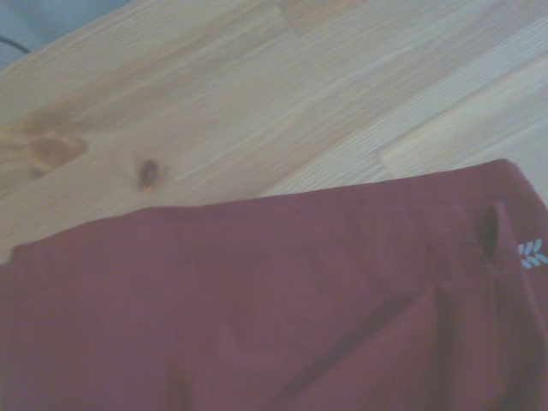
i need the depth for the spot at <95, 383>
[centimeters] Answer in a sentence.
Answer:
From the look of it, the spot at <95, 383> is 28.5 centimetres from the camera.
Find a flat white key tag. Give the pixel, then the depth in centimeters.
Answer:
The camera can't see the flat white key tag from here.
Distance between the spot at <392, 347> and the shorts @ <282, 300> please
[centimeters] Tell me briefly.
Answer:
Straight-line distance, the spot at <392, 347> to the shorts @ <282, 300>: 6.4 centimetres.
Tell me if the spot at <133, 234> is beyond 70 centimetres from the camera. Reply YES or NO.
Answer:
NO
